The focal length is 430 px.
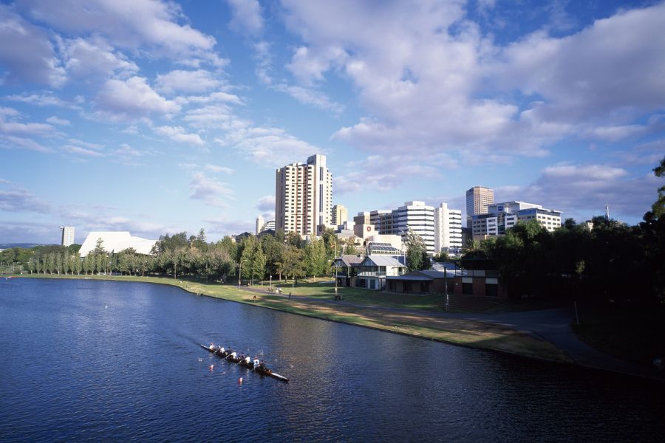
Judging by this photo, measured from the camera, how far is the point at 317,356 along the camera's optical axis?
1938 inches

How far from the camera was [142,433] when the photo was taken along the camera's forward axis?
94.9ft

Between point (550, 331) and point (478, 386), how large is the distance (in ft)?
78.2

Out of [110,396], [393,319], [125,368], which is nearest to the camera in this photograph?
[110,396]

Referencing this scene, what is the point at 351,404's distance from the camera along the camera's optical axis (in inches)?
1347

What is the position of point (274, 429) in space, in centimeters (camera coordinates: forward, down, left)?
(2969, 1446, 403)

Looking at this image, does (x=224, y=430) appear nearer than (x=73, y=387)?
Yes

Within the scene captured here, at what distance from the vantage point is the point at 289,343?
56750 millimetres

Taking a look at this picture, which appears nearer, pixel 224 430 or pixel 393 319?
pixel 224 430

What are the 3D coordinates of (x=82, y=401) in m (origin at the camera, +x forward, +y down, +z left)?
(34.84, 14.69, 20.41)

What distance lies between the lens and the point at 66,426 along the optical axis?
30.0m

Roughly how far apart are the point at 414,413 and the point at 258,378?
16.6 metres

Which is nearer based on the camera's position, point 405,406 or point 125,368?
point 405,406

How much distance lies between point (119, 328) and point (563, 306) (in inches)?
2963

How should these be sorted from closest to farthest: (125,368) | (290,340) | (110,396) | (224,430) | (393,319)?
(224,430) < (110,396) < (125,368) < (290,340) < (393,319)

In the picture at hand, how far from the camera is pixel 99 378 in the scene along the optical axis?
4103 cm

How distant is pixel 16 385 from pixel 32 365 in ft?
24.2

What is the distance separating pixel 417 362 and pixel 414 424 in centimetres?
1664

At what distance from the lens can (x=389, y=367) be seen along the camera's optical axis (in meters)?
44.6

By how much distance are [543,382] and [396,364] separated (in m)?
14.1

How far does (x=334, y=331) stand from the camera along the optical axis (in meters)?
65.2

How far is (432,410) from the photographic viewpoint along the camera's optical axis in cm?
3281

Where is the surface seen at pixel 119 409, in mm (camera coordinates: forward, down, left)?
(33250, 14647, 16604)
